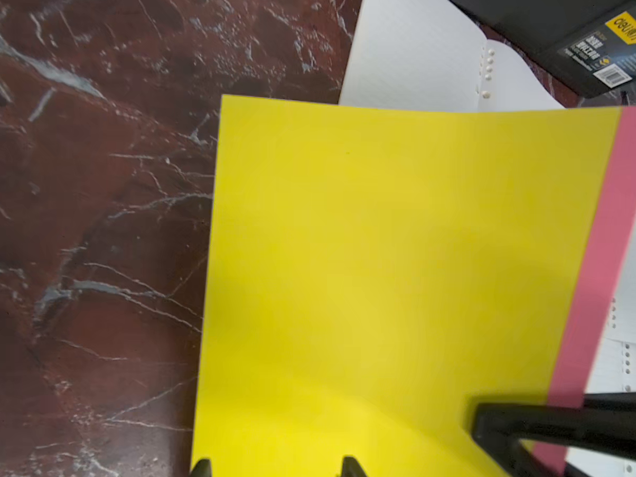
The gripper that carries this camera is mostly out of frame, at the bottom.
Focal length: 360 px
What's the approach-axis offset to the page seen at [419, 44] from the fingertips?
12.0 in
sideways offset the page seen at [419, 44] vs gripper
right by 5.1 in
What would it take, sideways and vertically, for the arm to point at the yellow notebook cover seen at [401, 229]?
right by 2.0 in / up by 1.5 in
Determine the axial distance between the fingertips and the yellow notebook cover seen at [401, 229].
2.8 in
